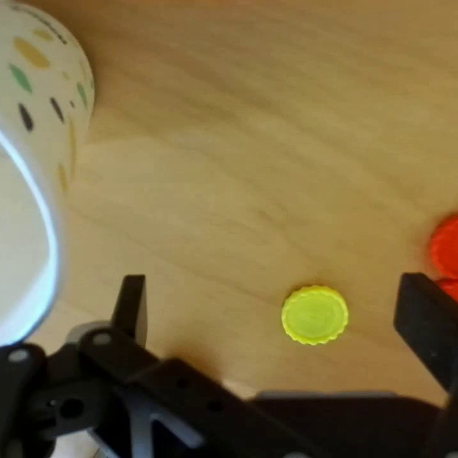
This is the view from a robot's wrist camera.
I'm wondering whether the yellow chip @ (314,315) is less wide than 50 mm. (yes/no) Yes
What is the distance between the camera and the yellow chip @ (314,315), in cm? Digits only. 22.6
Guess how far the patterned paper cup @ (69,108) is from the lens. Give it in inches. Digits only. 5.4
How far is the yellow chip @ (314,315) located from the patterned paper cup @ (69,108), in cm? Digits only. 15.1
